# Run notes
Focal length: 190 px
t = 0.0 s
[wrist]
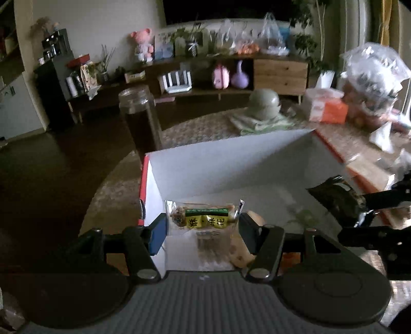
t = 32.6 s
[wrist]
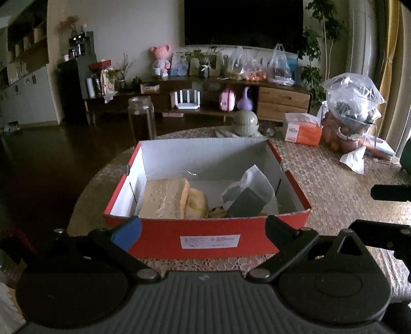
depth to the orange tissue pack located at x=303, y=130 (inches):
22.9
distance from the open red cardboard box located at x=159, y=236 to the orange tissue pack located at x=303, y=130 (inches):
22.4
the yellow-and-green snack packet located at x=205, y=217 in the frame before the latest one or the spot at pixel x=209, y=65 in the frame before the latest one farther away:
spot at pixel x=209, y=65 in the frame before the latest one
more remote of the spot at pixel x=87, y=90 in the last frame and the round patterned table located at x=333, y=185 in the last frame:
spot at pixel x=87, y=90 in the last frame
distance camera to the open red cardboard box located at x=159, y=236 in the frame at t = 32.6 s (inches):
9.5
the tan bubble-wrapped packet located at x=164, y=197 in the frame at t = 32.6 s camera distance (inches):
12.5
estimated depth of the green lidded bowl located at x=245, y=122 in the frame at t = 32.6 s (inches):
23.2
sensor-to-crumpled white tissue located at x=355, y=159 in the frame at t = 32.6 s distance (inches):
19.5
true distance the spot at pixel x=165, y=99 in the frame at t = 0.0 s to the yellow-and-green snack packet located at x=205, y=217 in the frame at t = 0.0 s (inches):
77.1
